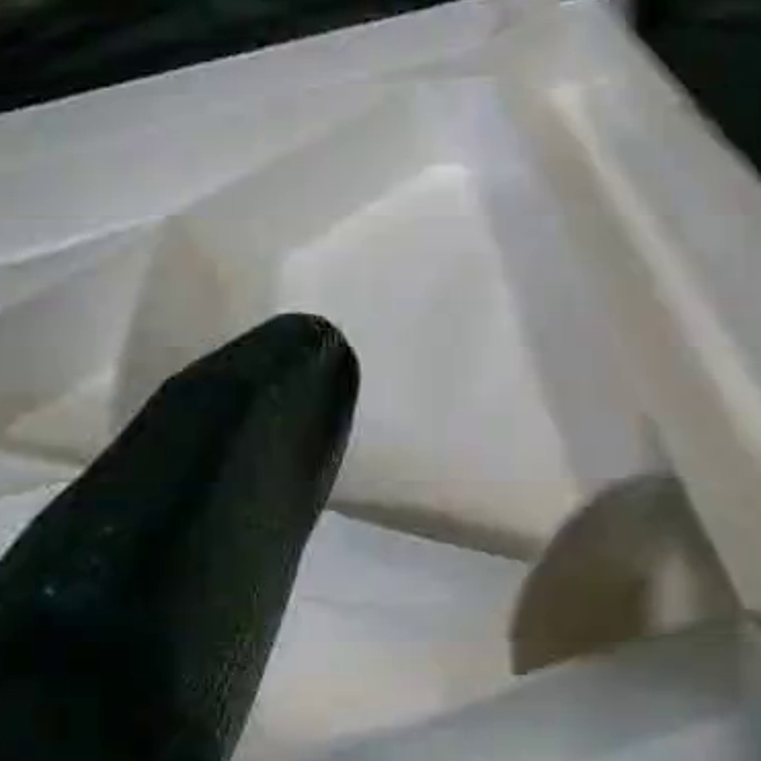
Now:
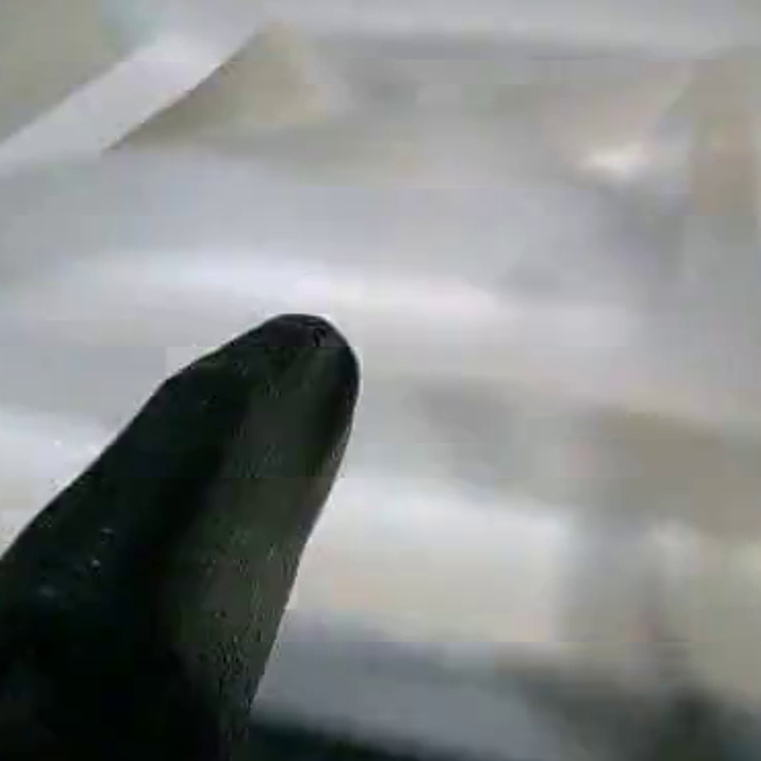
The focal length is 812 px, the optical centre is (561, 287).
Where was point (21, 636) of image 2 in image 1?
on the gripper
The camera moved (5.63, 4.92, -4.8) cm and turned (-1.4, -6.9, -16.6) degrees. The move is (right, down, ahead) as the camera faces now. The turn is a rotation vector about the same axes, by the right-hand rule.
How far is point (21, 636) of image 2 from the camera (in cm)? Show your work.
Match in image 1: it moves with the camera, so can't triangulate
Depth by eye: about 5.6 cm
